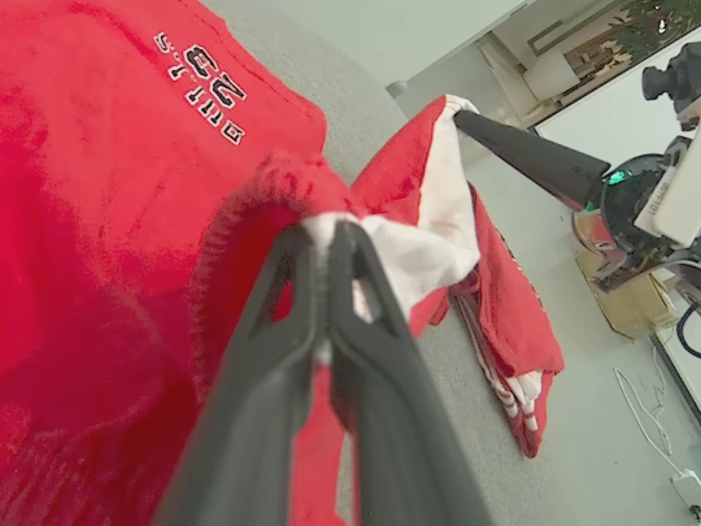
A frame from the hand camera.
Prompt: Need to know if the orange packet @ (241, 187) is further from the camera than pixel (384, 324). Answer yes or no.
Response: orange packet not found

